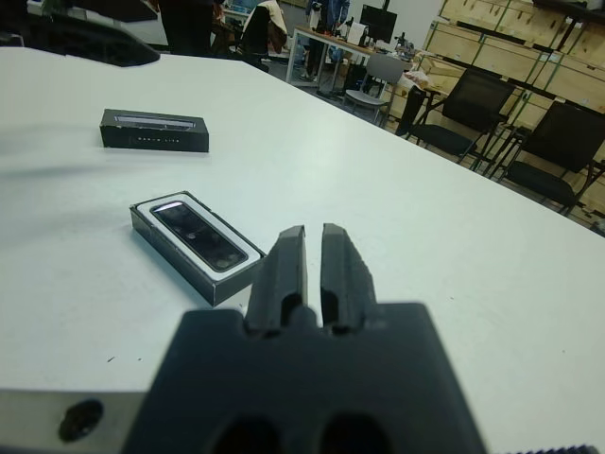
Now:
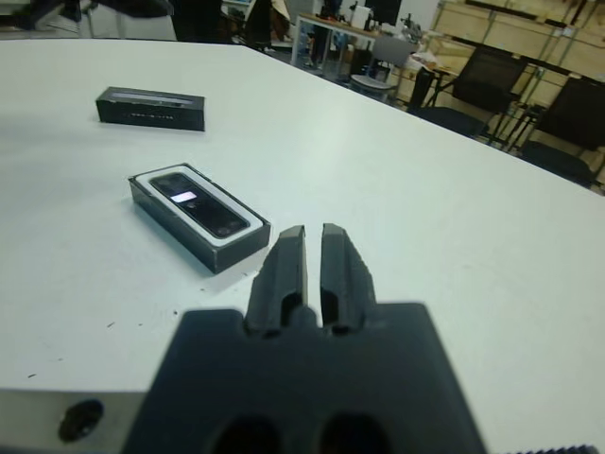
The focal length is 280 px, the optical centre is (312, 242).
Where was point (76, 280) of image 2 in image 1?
[77, 312]
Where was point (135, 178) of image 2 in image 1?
[137, 207]
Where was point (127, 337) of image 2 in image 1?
[128, 371]
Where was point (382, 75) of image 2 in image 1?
[375, 90]
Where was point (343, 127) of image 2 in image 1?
[337, 151]
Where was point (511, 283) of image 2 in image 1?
[492, 315]
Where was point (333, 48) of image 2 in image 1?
[328, 61]
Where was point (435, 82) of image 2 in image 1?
[426, 101]
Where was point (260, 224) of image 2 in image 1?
[258, 257]
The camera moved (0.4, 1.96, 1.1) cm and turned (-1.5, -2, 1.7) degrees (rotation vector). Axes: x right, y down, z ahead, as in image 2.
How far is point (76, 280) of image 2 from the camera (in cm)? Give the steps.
Same point in image 1: (77, 312)
Lens distortion: small
Without the rotation = (77, 312) rotated by (1.5, 2, -1.7) degrees = (97, 309)
Disparity in y = 309 - 280 = 29 px
Pixels from centre = 309 - 242 = 67 px
Depth = (focal length * move down - pixels from centre * move ahead) / disparity = (280 * 1.96 - 67 * 1.1) / 29 = (548.8 - 73.7) / 29 = 475.1 / 29 = 16.4 cm
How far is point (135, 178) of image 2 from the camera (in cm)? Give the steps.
Same point in image 1: (137, 207)
Lens distortion: small
Without the rotation = (137, 207) rotated by (1.5, 2, -1.7) degrees = (149, 205)
Disparity in y = 205 - 178 = 27 px
Pixels from centre = 205 - 242 = -37 px
Depth = (focal length * move down - pixels from centre * move ahead) / disparity = (280 * 1.96 - (-37) * 1.1) / 27 = (548.8 - (-40.7)) / 27 = 589.5 / 27 = 21.8 cm
